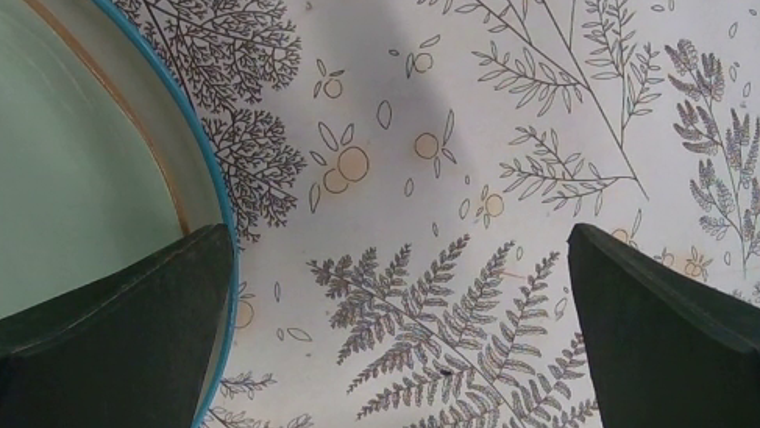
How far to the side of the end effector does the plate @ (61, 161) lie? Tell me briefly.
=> Approximately 3.3 in to the left.
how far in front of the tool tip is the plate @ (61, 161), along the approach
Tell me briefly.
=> 0.6 in forward.
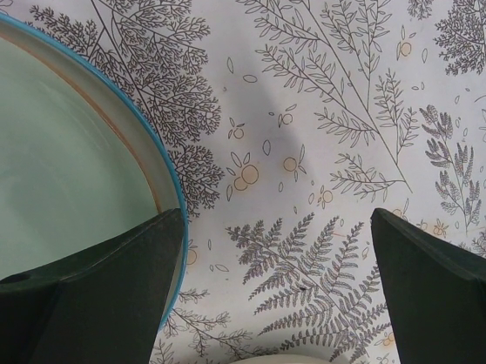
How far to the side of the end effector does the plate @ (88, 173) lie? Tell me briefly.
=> Approximately 3.3 in to the left.
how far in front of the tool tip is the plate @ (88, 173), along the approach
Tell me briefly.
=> 0.6 in forward.
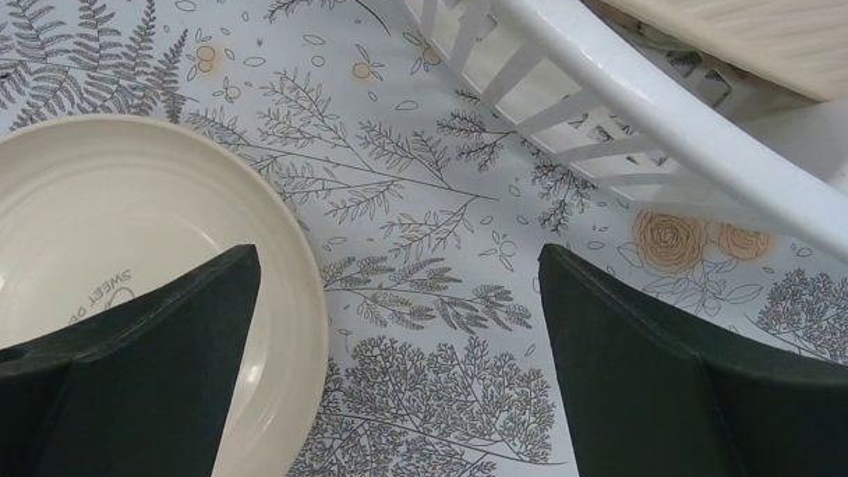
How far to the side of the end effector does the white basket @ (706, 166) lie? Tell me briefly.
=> Approximately 2.7 in to the right.
